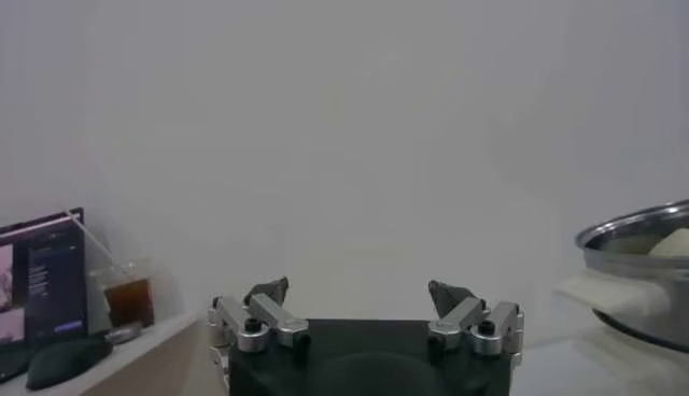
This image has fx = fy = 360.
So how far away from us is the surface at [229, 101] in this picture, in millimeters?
Roughly 672 millimetres.

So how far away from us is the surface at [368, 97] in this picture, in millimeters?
Roughly 647 millimetres.

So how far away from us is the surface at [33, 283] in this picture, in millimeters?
Roughly 655 millimetres.

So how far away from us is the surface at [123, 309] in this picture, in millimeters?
Roughly 620 millimetres.

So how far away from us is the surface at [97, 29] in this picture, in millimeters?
Roughly 691 millimetres.

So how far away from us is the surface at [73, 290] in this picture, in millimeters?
Roughly 655 millimetres.

